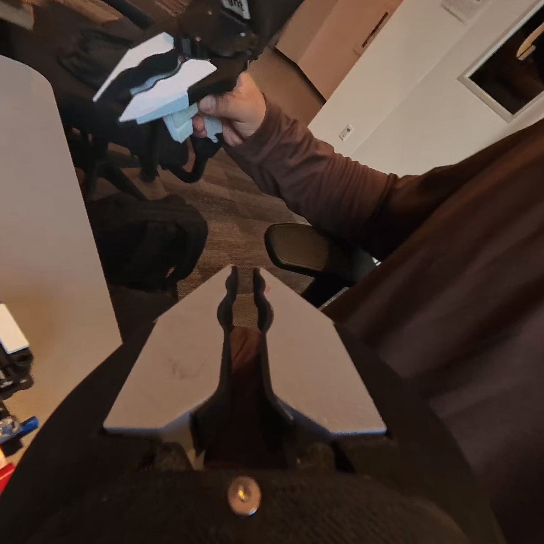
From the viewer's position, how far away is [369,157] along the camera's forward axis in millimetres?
2565

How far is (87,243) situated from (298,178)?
282 millimetres

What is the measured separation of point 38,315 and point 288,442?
16.4cm

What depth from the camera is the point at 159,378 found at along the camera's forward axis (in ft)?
0.234

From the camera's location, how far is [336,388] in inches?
2.87

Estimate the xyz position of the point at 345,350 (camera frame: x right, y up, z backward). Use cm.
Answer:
(2.1, -2.4, -8.6)

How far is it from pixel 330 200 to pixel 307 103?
4.312 m

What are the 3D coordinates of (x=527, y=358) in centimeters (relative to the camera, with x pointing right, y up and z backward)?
(12.7, -4.5, -15.3)

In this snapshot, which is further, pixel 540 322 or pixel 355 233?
pixel 355 233

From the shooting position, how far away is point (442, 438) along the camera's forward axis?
63mm

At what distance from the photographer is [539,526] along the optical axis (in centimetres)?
11.8

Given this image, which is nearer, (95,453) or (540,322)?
(95,453)

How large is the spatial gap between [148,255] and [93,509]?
654 mm

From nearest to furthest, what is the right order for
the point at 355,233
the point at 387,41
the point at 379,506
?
the point at 379,506, the point at 355,233, the point at 387,41

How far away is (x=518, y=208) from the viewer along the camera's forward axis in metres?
0.209

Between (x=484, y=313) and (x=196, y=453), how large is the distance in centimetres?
18.2

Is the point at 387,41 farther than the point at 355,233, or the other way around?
the point at 387,41

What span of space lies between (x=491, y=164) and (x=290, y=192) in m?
0.216

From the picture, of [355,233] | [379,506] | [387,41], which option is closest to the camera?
[379,506]

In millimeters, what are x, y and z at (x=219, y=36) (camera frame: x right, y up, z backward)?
(-51, 216, -283)

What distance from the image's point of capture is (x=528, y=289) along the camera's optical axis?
0.175 m

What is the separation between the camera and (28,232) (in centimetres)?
17.9

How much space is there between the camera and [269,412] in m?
0.071
